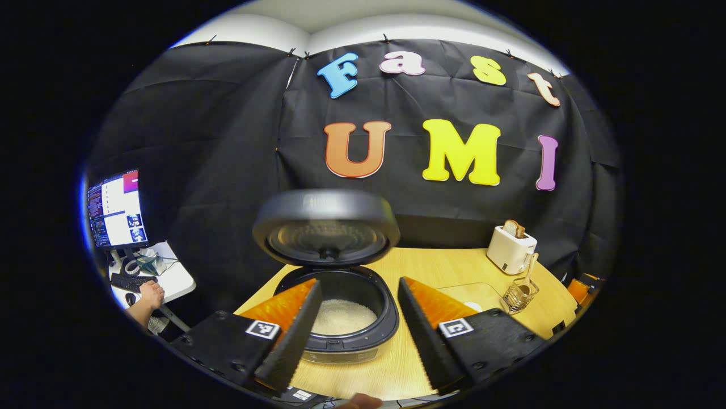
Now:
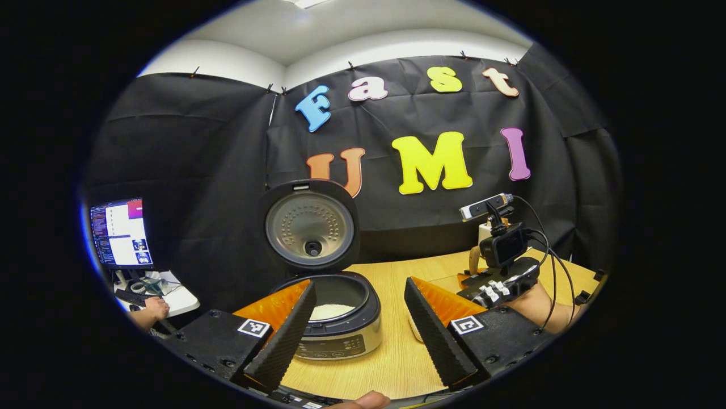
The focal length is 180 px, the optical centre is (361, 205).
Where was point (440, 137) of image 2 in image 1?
[476, 127]
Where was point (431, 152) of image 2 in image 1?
[464, 141]
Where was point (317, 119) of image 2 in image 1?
[342, 85]
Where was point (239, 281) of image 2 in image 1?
[238, 253]
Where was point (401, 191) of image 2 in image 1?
[425, 175]
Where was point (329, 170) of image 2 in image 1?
[348, 140]
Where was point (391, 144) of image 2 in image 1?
[421, 123]
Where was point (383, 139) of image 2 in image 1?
[413, 117]
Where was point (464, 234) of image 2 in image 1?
[479, 232]
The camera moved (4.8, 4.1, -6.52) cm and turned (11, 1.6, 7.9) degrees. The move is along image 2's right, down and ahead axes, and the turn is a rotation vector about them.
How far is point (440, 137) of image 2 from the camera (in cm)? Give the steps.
Match in image 1: (476, 127)
Lens distortion: too large to triangulate
Depth by eye ≈ 68.9 cm
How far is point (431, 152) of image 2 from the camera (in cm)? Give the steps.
Match in image 1: (464, 141)
Lens distortion: too large to triangulate
Depth by eye ≈ 71.4 cm
